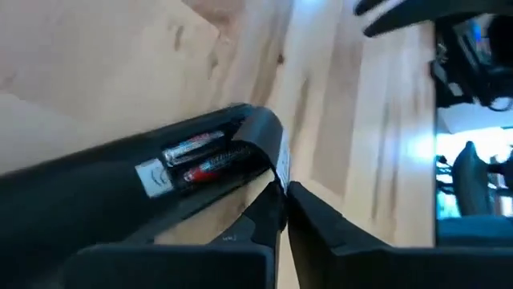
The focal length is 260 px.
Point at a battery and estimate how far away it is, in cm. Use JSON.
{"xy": [180, 153], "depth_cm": 11.3}
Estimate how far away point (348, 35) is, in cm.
24.1
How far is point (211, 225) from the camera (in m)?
0.13
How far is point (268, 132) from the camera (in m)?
0.12
